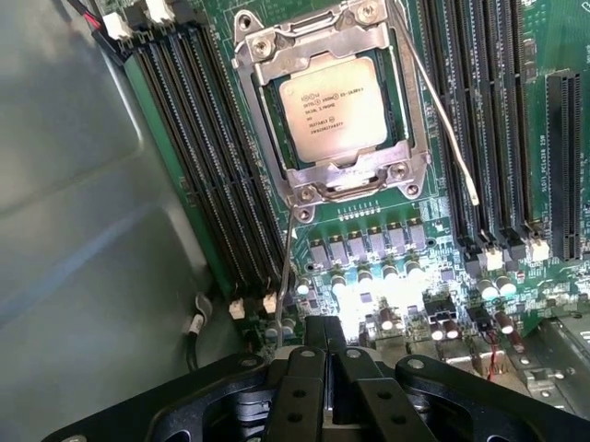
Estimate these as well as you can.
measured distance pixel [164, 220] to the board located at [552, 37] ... 8 in.
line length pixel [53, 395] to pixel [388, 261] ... 6 in.
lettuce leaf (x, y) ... Lettuce leaf not found.
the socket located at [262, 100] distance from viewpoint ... 7 in.
